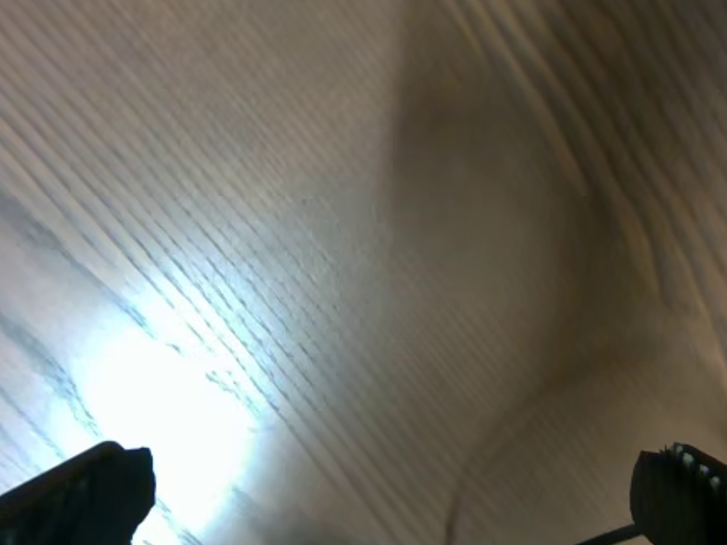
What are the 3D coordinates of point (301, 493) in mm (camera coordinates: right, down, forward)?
(-30, 109, 268)

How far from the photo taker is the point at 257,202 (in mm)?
243

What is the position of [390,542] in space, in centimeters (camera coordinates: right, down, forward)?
(1.4, 13.8, 27.5)

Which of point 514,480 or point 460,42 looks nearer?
point 460,42

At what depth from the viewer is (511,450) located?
267 millimetres

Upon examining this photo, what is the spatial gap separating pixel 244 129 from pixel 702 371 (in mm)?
249

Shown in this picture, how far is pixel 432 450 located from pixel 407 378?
0.040 metres

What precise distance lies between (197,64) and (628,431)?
26.7 centimetres

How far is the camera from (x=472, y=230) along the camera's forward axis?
248 mm

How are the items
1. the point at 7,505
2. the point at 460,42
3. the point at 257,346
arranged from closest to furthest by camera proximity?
the point at 7,505
the point at 460,42
the point at 257,346

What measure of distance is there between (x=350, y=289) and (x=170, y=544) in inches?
6.16

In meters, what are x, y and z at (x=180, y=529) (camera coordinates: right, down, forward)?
(-0.090, 0.126, 0.270)

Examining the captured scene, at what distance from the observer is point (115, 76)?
23.3 cm

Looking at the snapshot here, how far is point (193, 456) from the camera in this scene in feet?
0.865

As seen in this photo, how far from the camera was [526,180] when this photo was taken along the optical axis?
0.244 metres

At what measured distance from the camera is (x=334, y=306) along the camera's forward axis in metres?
0.252

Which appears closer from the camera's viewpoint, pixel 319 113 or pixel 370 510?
pixel 319 113

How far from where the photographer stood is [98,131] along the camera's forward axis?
0.776 ft

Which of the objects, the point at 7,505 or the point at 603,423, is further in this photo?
the point at 603,423

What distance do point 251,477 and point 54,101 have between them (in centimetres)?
18.8

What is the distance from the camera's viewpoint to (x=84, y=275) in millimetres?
247

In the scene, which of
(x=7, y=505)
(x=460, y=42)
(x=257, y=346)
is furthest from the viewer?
(x=257, y=346)

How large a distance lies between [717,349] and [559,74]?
0.516 feet
